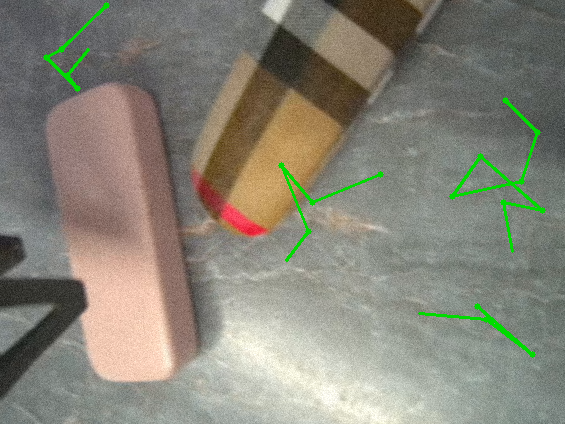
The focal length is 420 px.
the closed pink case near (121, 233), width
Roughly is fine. 7 centimeters
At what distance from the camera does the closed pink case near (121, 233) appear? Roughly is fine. 24 centimeters
